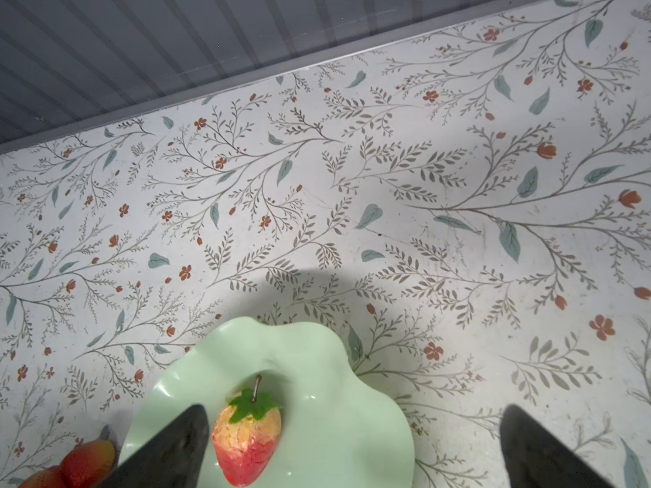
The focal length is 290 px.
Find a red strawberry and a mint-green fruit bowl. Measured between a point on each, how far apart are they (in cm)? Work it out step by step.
Red strawberry: pixel (246, 443), depth ≈ 21.5 cm
Mint-green fruit bowl: pixel (349, 453), depth ≈ 23.5 cm
Offset across the image ≈ 7.8 cm
Depth offset = 23.5 − 21.5 = 2.0 cm
Total distance = √(offset across the image² + depth offset²) = √(7.8² + 2.0²) = 8.1 cm
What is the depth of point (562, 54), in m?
0.29
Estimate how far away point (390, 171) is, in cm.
30.4
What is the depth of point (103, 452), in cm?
27.9
